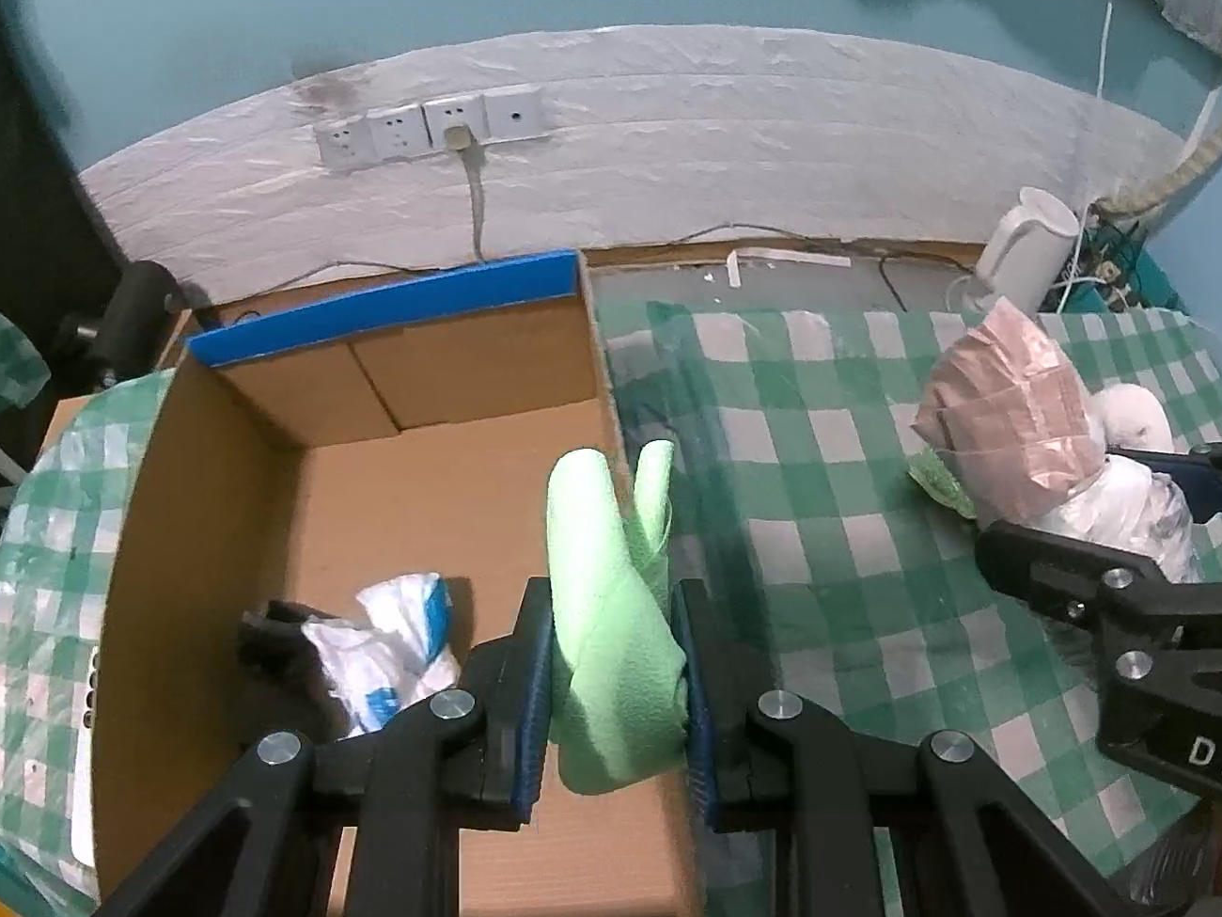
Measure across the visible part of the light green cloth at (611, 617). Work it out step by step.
Real size ≈ 2.0 cm
Edge pixels: (553, 619), (664, 616)
Size in pixels = √((664 − 553)² + (619 − 616)²) = 111 px
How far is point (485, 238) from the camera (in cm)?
87.6
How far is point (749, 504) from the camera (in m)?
0.285
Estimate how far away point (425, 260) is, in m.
0.898
